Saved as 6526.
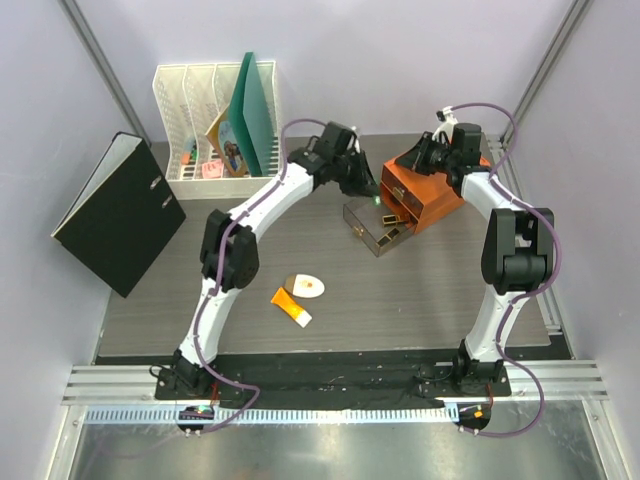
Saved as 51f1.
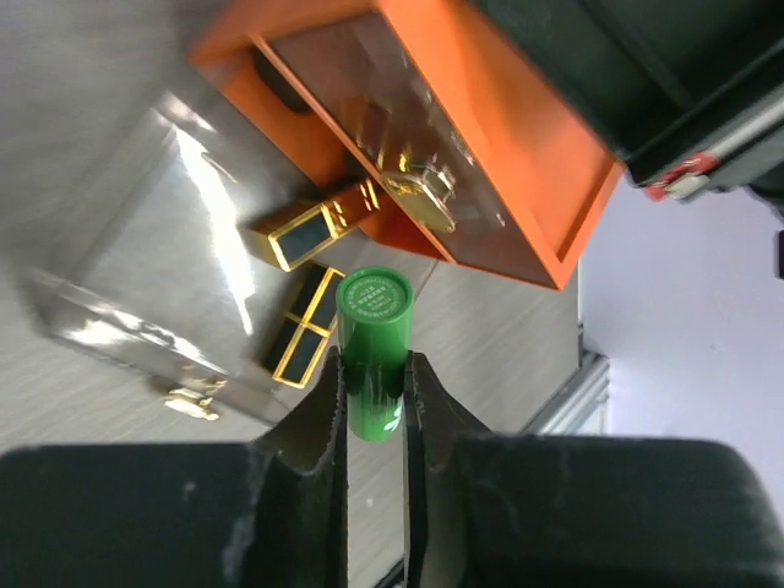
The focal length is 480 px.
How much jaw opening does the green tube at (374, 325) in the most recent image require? 1.7 cm
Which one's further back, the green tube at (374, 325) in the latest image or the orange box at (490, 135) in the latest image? the orange box
